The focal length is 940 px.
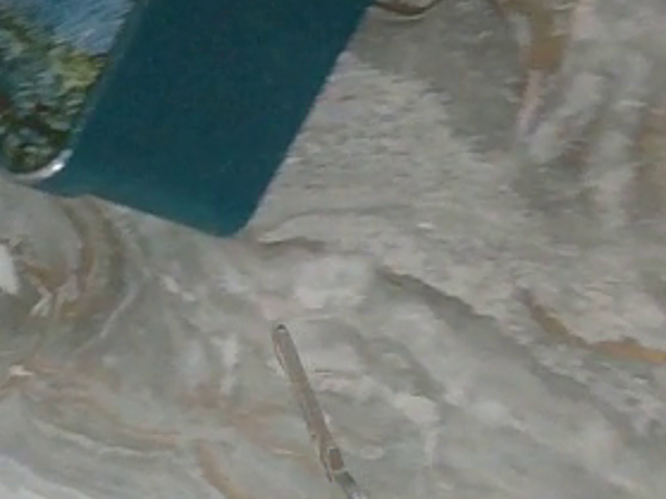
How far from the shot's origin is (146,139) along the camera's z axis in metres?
0.22

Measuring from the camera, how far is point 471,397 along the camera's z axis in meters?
0.23

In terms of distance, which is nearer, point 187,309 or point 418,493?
point 418,493

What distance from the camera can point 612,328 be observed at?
0.21m

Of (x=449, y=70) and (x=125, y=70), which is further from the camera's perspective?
(x=449, y=70)

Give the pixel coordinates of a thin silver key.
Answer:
(316, 423)

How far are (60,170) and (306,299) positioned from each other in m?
0.08

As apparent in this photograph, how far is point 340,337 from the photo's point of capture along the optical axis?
25.0 centimetres

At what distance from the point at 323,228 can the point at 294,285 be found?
0.70 inches

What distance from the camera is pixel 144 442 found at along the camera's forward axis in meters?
0.28

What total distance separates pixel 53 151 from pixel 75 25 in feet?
0.10

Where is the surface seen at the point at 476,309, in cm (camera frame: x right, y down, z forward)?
(3.6, 1.5, 23.1)

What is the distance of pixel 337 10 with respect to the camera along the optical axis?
10.02 inches

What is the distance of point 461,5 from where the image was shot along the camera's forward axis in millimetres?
249

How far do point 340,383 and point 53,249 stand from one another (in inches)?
4.67

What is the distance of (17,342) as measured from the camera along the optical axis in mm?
311

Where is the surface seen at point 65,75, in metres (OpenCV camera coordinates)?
(-0.060, -0.039, 0.210)

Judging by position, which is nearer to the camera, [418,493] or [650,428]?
[650,428]
